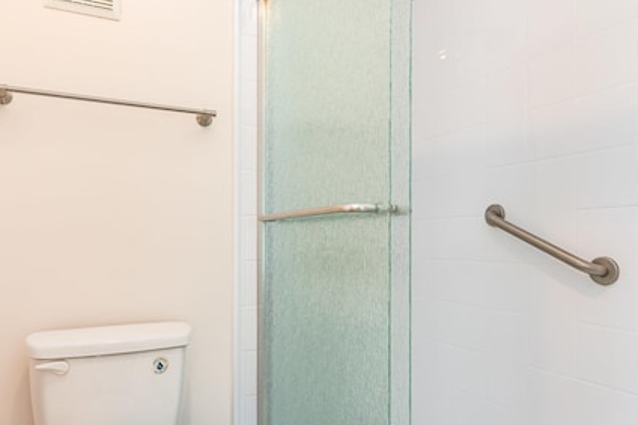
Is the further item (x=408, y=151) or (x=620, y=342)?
(x=620, y=342)

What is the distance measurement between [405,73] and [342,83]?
26cm

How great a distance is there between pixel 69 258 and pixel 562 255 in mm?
1342

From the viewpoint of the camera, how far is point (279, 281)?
1.45 m

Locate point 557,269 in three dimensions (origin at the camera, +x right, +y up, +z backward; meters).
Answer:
(0.64, -0.16, -1.31)

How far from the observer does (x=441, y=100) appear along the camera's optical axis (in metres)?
1.73

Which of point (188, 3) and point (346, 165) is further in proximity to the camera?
point (188, 3)

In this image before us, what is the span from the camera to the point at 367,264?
1002 mm

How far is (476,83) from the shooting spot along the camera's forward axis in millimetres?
1590

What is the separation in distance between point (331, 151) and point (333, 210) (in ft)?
0.58

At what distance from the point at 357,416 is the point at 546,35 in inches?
44.5

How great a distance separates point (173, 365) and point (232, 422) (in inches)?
15.0

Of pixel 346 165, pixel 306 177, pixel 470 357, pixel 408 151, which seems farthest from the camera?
pixel 470 357

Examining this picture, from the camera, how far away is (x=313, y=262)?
125cm

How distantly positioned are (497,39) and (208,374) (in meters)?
1.38

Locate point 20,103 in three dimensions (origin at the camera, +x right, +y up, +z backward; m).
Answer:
(-0.83, 0.30, -1.30)

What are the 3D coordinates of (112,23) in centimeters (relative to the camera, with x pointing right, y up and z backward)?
(-62, 56, -142)

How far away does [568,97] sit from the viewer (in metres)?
1.31

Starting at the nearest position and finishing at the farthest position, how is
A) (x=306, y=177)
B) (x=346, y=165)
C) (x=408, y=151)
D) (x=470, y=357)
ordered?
1. (x=408, y=151)
2. (x=346, y=165)
3. (x=306, y=177)
4. (x=470, y=357)

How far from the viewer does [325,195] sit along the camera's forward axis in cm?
119

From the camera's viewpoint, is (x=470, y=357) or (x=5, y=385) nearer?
(x=5, y=385)

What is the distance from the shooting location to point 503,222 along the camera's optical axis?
1.42m

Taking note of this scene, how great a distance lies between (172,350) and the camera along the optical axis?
1271mm
